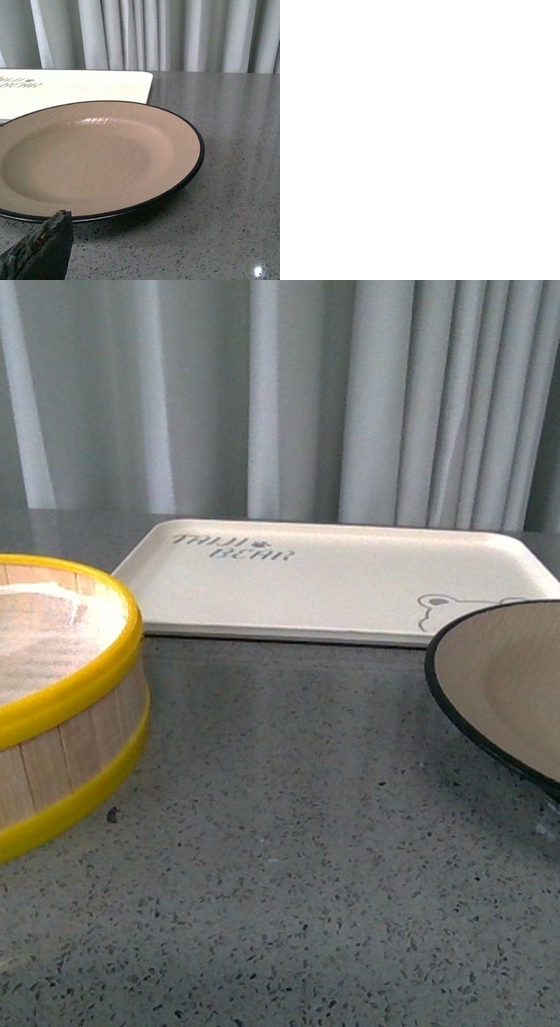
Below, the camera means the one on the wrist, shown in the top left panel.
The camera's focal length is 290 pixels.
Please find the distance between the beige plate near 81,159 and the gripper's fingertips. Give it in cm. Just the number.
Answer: 23.3
